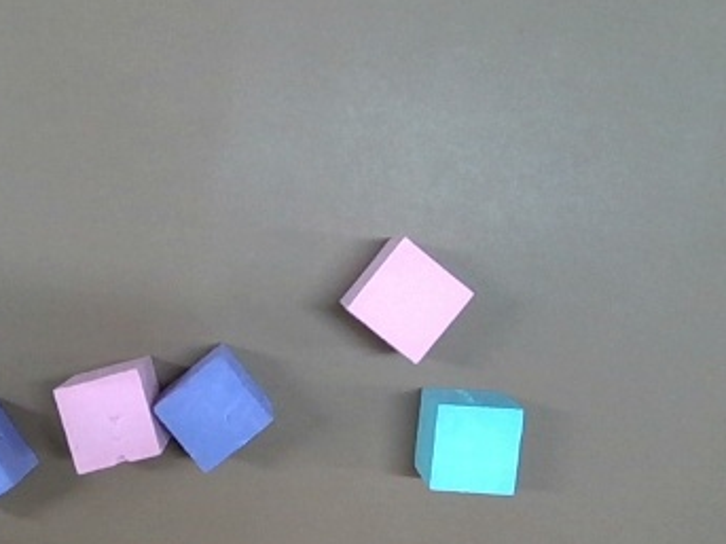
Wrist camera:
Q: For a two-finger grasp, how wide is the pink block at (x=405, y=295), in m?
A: around 0.064 metres
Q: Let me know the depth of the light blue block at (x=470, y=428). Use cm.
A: around 55.0 centimetres
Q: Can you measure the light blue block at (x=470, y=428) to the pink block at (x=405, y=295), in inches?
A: around 4.0 inches
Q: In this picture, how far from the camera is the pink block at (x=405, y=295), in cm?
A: around 53.0 centimetres
